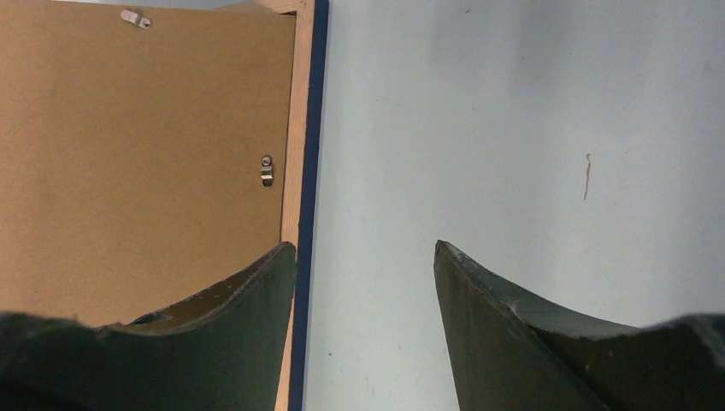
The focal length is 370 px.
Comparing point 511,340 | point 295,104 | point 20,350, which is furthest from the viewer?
point 295,104

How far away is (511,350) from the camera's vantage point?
6.9cm

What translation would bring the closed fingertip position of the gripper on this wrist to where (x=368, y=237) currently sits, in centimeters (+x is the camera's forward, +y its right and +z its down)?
(10.3, 0.2, 0.4)

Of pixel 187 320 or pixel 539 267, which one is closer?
pixel 187 320

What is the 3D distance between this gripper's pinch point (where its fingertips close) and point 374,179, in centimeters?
10.7

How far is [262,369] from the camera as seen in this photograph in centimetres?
9.7

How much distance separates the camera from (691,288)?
0.177m

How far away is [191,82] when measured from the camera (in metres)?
0.286

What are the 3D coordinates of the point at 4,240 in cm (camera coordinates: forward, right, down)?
(27.6, -27.3, 2.5)

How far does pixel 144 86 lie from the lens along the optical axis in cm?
28.4

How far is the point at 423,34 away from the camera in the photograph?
0.777ft

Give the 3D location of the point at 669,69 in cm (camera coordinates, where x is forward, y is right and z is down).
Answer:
(18.2, 15.2, -6.9)

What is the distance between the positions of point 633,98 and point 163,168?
1.024 ft

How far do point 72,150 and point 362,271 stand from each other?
0.789 ft

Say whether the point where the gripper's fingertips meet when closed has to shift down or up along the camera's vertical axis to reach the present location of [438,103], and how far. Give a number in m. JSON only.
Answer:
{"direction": "up", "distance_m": 0.083}

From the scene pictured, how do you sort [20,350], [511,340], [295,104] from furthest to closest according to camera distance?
[295,104] → [511,340] → [20,350]

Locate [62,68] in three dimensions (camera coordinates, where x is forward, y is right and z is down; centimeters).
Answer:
(27.9, -23.3, -10.7)

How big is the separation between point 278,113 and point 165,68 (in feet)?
0.325

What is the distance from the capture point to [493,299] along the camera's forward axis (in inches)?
3.44

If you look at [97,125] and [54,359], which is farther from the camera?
[97,125]

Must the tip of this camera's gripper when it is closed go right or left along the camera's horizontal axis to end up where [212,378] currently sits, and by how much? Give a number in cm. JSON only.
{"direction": "left", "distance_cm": 2.8}

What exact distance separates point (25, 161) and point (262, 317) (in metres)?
0.299

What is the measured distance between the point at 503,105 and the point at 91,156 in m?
0.300

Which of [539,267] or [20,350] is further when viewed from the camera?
[539,267]

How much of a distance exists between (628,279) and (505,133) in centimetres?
10.1

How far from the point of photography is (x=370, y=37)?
9.97 inches

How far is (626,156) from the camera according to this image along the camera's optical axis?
18.9 cm
